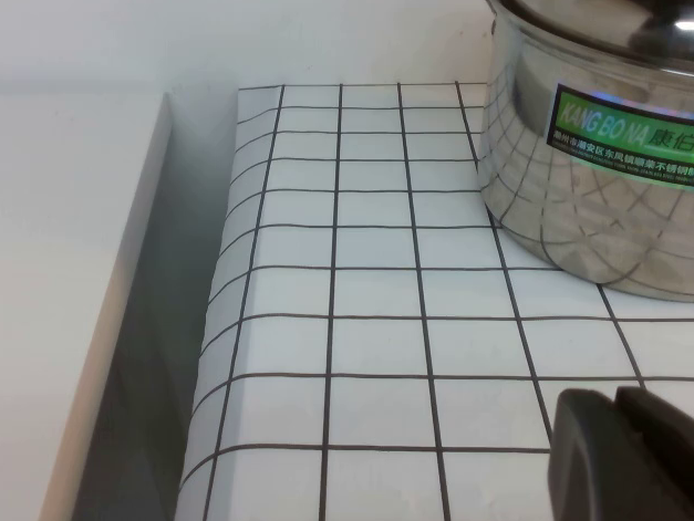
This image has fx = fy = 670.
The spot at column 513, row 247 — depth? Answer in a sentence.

Judging by eye, the spot at column 513, row 247 is 36.3 centimetres from the camera.

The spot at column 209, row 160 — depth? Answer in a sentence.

Judging by eye, the spot at column 209, row 160 is 54.6 centimetres from the camera.

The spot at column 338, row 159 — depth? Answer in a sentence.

Judging by eye, the spot at column 338, row 159 is 42.5 centimetres from the camera.

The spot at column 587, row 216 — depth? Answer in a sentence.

Judging by eye, the spot at column 587, row 216 is 33.4 centimetres from the camera.

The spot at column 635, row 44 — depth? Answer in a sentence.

Judging by eye, the spot at column 635, row 44 is 27.9 centimetres from the camera.

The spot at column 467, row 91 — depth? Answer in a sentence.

Judging by eye, the spot at column 467, row 91 is 49.0 centimetres from the camera.

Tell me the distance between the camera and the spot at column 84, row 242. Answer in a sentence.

The camera sees the spot at column 84, row 242 at a depth of 36.8 centimetres.

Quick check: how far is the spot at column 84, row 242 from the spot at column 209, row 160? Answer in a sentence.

The direct distance between the spot at column 84, row 242 and the spot at column 209, row 160 works out to 19.4 centimetres.

